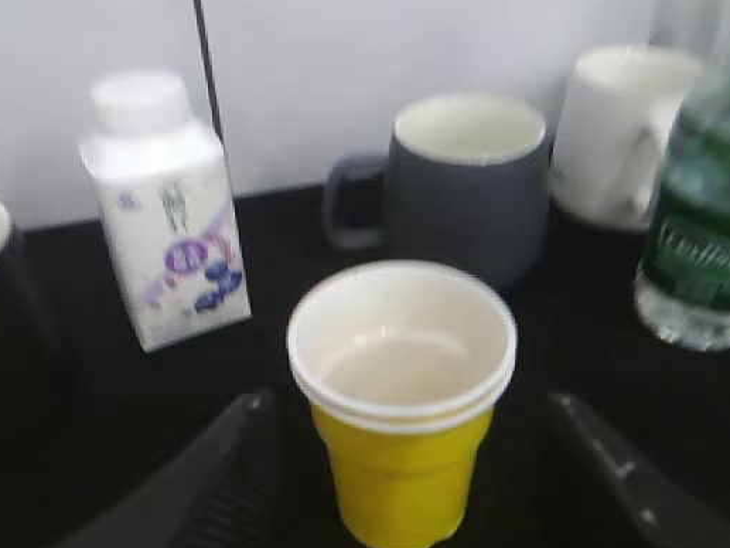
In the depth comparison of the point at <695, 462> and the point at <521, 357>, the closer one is the point at <695, 462>.
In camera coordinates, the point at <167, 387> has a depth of 11.8in.
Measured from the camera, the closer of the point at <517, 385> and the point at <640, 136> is the point at <517, 385>.
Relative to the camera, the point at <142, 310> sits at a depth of 12.6in.
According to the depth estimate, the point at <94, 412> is 11.4in from the camera.
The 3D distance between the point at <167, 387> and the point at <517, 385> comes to 5.8in.
